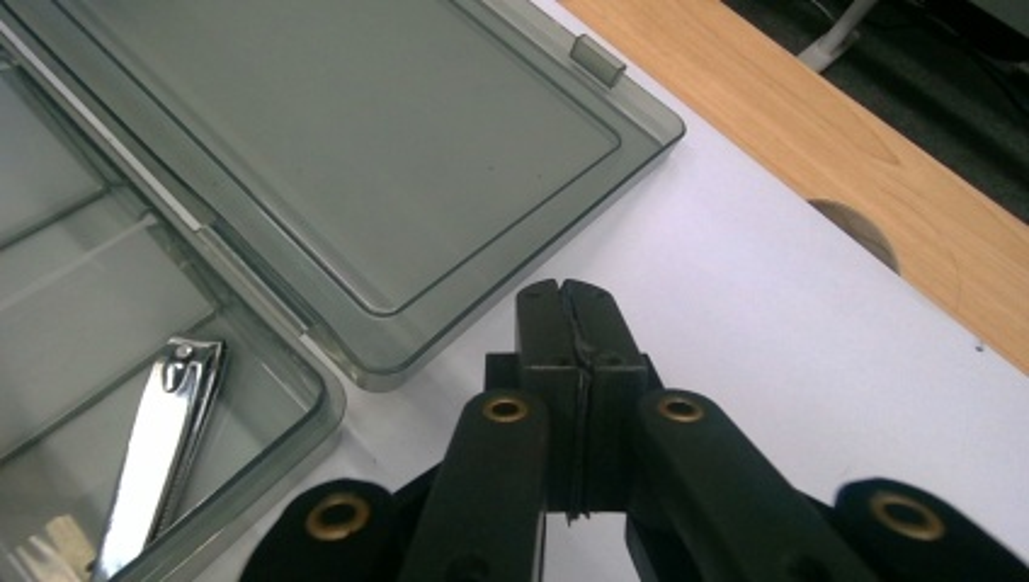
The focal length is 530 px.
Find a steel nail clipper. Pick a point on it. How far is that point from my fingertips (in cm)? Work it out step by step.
Where the fingertips would meet: pixel (554, 331), depth ≈ 11.2 cm
Steel nail clipper: pixel (158, 442), depth ≈ 11.4 cm
Forward = object depth - fingertip depth = 11.4 - 11.2 = 0.2 cm
Right of the fingertips ≈ -8.6 cm
Down from the fingertips ≈ 2.4 cm
Straight-line distance = √(forward² + right² + down²) = √(0.2² + (-8.6)² + 2.4²) = 8.9 cm
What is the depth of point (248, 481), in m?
0.112
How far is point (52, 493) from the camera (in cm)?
10.9
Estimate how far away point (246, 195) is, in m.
0.144
